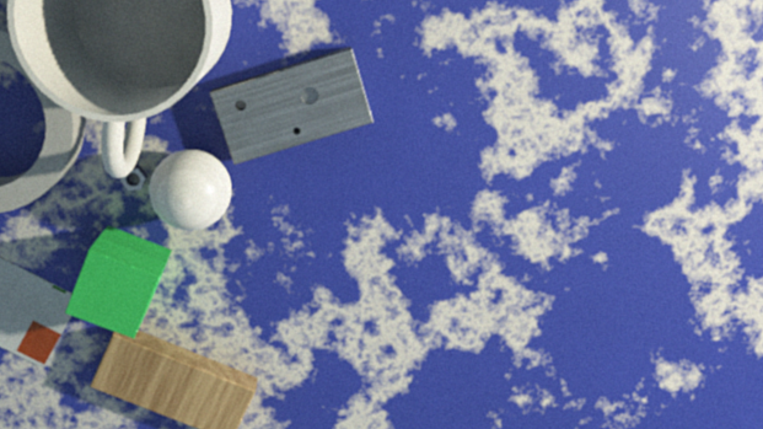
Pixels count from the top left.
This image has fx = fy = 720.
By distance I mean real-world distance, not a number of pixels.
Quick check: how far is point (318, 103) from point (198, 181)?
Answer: 3.1 inches
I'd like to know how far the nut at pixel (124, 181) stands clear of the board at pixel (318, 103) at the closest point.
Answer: 2.1 inches
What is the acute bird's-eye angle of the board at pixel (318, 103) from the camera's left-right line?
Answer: 16°
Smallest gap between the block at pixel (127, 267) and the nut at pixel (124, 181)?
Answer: 1.1 inches
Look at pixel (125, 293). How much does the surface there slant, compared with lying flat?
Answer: 0°
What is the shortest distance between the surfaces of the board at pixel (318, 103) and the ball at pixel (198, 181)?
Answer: 0.2 inches
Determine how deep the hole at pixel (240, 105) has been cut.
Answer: 0.3 inches
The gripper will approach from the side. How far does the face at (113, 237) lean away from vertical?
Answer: 0°
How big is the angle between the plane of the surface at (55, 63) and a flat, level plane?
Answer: 90°
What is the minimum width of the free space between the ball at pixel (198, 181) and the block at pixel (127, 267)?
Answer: 1.0 inches
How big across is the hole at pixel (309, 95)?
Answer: 0.4 inches
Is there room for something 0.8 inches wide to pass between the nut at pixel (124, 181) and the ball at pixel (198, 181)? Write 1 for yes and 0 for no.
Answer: 0
